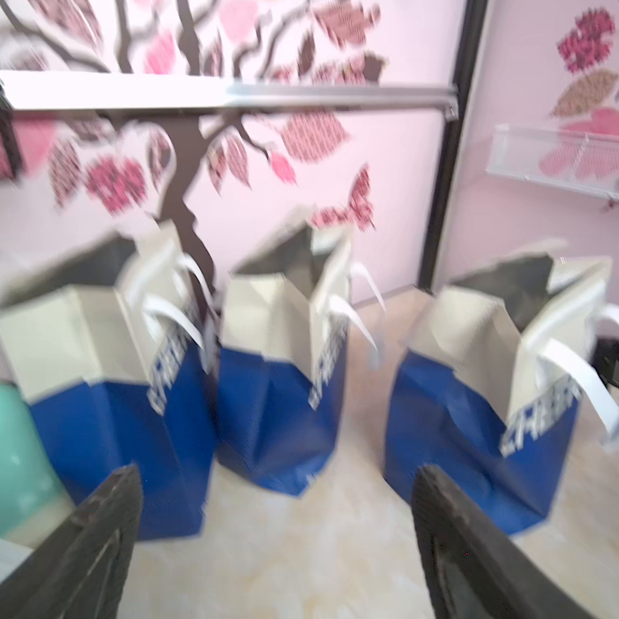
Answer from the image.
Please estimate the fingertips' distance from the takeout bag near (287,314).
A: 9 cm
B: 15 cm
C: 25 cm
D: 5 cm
C: 25 cm
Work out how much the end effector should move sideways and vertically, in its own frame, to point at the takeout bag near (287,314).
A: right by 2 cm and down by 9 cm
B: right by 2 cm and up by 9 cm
A: right by 2 cm and down by 9 cm
